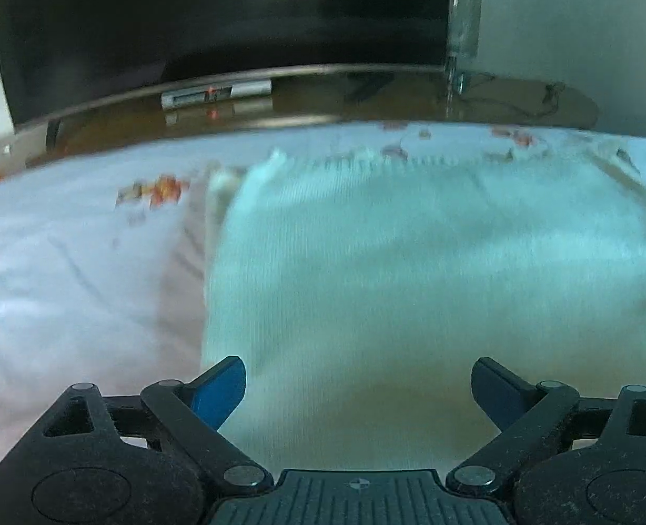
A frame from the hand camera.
| the flowered bed sheet seen at (44, 273) z distance from camera (mm) | 266 |
| range to the pale knitted garment seen at (413, 262) (mm) | 252 |
| the spot at pixel (292, 216) camera depth (mm) | 301 |
| the spot at pixel (233, 469)-the spot at pixel (634, 320) closer to camera | spot at pixel (233, 469) |
| the spot at pixel (380, 23) distance from viewpoint (mm) | 745 |
